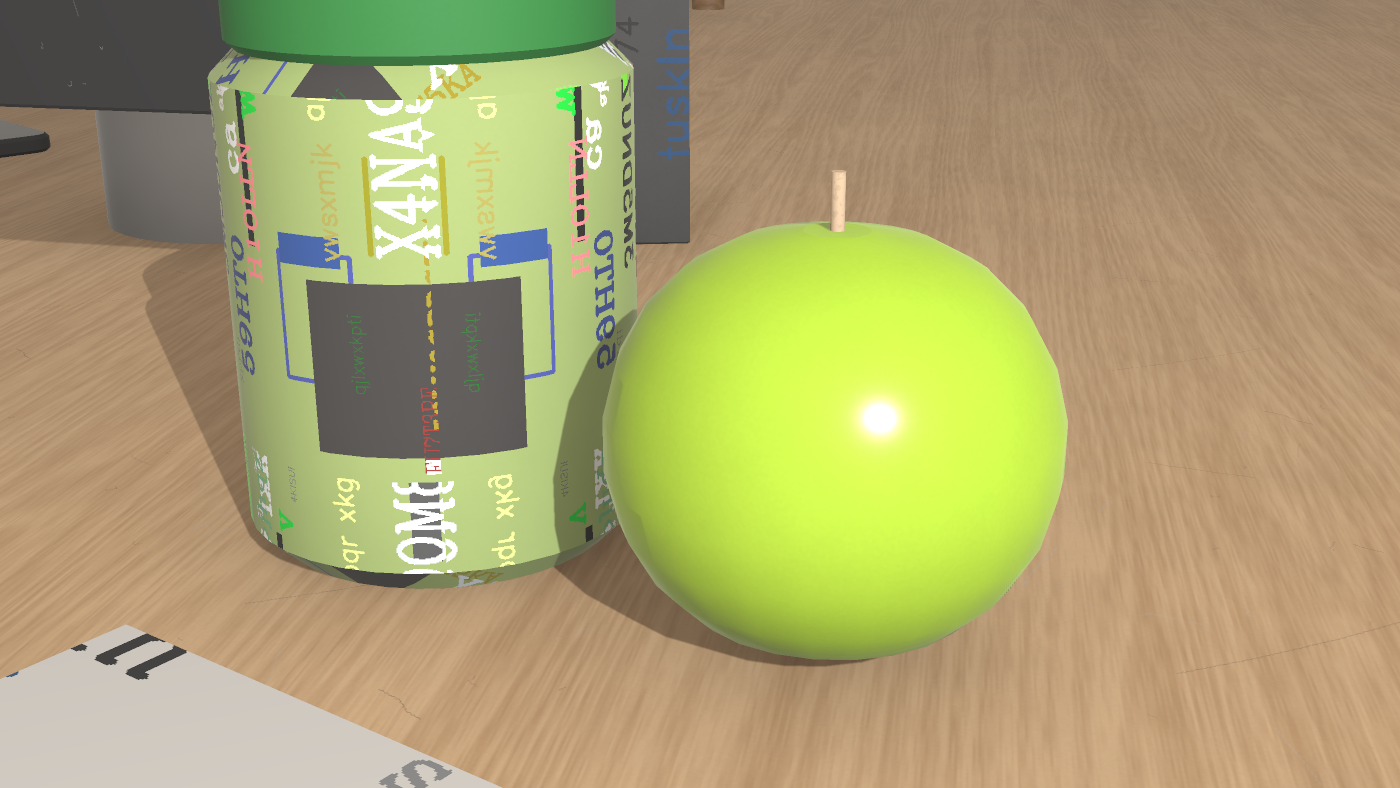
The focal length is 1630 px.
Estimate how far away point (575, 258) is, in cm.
30.6
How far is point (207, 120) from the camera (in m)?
0.576
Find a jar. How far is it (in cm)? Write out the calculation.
Pixel: (426, 277)
Endpoints: (229, 295), (636, 289)
Size in the image = √((636 − 229)² + (295 − 289)²) = 407 px
Physical size ≈ 7.9 cm
Depth = focal length × physical size / size in the image = 1630 × 7.9 / 407 = 31.6 cm
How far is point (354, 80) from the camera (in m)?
0.285
